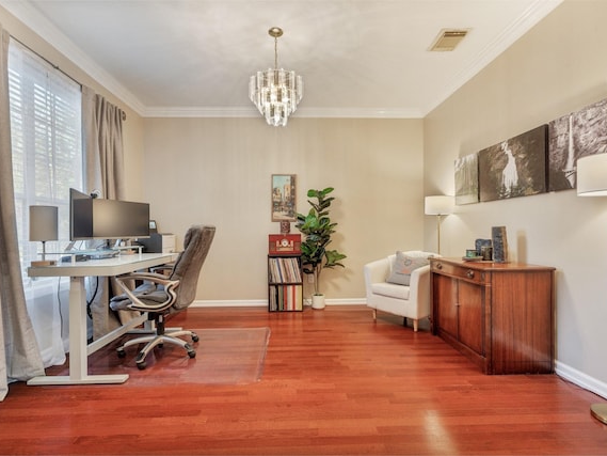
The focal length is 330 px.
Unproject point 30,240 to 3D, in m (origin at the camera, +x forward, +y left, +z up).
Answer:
(2.23, 1.89, -0.09)

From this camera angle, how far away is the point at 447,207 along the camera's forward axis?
12.3 ft

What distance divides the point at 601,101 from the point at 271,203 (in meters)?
3.39

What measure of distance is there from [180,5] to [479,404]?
10.8 feet

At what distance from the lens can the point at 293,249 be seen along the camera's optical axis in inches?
171

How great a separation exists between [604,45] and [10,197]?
383cm

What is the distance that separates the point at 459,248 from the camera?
3694mm

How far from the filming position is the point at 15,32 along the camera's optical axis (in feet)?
7.66

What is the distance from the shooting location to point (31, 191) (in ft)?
8.09

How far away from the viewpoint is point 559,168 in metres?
2.34

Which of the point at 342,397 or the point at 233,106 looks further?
the point at 233,106

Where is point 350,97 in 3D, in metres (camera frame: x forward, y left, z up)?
(4.16, -0.58, 1.62)

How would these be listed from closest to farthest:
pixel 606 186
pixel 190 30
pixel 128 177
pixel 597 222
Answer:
pixel 606 186 < pixel 597 222 < pixel 190 30 < pixel 128 177

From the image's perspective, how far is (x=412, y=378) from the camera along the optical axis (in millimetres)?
2333

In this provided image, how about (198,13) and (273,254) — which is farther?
(273,254)

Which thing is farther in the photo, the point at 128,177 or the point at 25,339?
the point at 128,177

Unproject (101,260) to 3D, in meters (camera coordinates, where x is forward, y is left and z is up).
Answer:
(2.50, 1.55, -0.25)

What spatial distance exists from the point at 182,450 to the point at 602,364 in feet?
8.05

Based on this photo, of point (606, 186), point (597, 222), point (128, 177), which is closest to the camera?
point (606, 186)

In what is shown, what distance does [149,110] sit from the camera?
4427 millimetres

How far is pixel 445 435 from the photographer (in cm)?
170

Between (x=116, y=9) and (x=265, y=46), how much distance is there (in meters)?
1.16

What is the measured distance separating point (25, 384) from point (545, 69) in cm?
426
